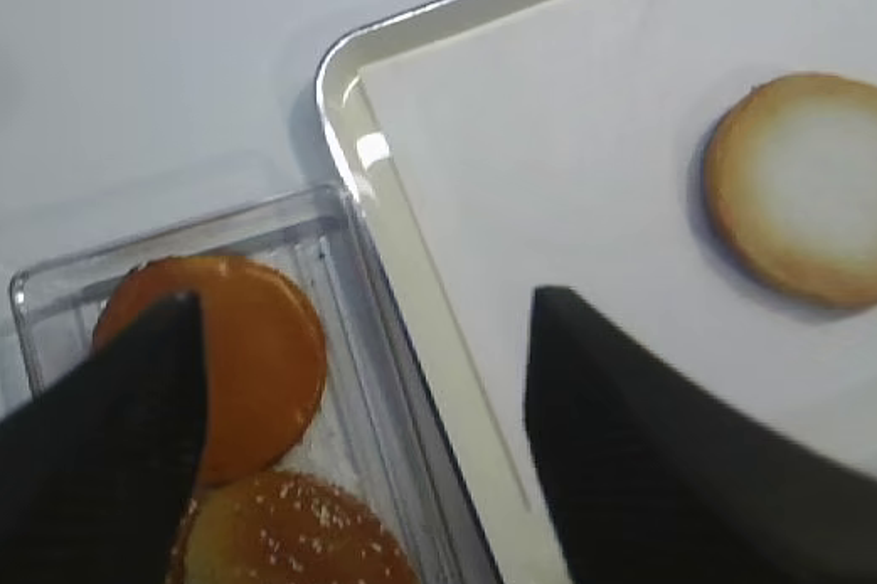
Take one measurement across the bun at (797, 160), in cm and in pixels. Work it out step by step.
Physical size ≈ 9.0 cm
Opposite edges: (797, 74), (797, 295)
Apparent size = 295 - 74 = 221 px
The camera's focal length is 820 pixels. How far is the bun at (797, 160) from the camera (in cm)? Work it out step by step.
Distance from the camera = focal length * physical size / apparent size = 820 * 9.0 / 221 = 33.4 cm
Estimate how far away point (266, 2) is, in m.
0.380
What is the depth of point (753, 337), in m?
0.344
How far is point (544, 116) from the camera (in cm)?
36.2
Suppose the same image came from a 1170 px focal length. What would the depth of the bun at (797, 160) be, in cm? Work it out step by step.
Distance from the camera = focal length * physical size / apparent size = 1170 * 9.0 / 221 = 47.6 cm
